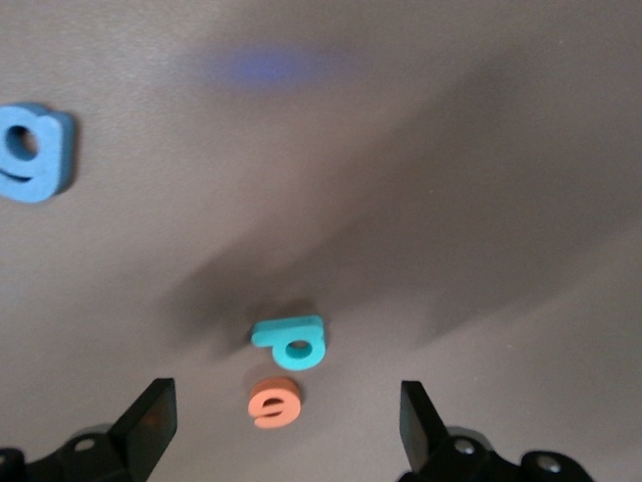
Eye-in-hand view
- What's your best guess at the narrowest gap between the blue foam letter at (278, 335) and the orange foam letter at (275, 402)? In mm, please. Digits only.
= 13
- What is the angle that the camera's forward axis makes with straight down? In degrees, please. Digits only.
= 24
